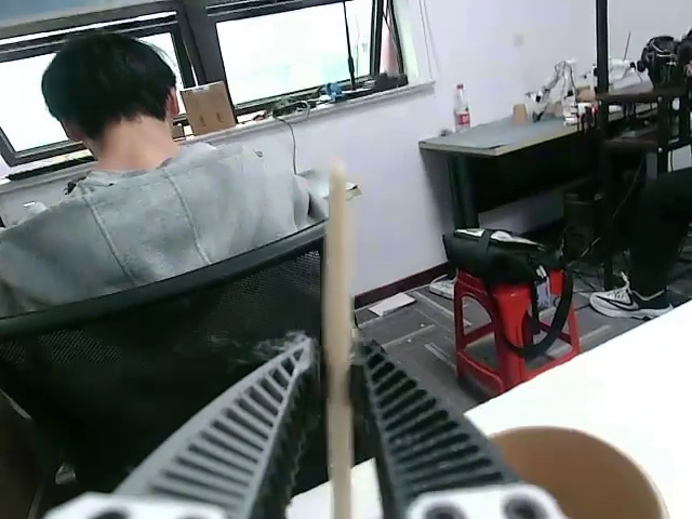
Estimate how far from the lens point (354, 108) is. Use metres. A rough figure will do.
2.0
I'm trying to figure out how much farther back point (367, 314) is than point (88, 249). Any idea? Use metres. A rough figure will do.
1.7
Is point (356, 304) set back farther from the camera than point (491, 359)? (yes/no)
yes
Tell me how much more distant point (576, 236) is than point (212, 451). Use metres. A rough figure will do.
2.2
